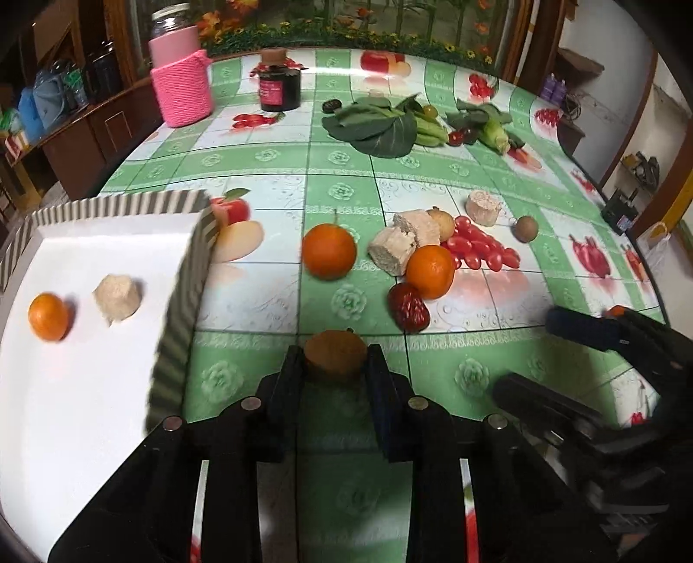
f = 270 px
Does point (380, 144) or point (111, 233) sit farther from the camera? It's point (380, 144).
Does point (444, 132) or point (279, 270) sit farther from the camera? It's point (444, 132).
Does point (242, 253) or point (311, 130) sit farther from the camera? It's point (311, 130).
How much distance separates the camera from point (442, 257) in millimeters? About 136 mm.
